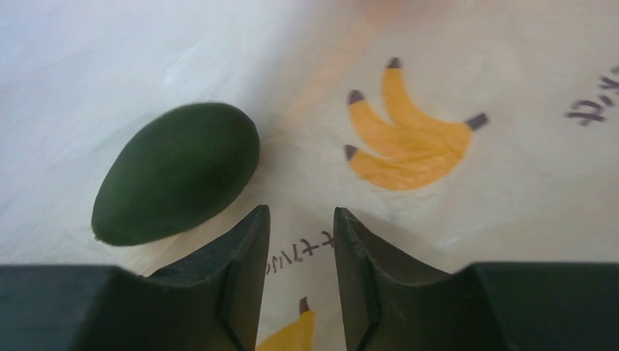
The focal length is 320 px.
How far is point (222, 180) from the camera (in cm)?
15.7
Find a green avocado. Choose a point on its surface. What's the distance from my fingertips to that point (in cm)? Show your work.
Where the fingertips would meet: at (300, 214), depth ≈ 14.9 cm
Green avocado: at (183, 167), depth ≈ 15.0 cm
Ahead = object depth - fingertip depth = 15.0 - 14.9 = 0.1 cm
Right of the fingertips ≈ -5.6 cm
Down from the fingertips ≈ -2.2 cm
Distance = √(ahead² + right² + down²) = √(0.1² + (-5.6)² + (-2.2)²) = 6.0 cm
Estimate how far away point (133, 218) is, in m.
0.156
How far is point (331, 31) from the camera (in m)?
0.165
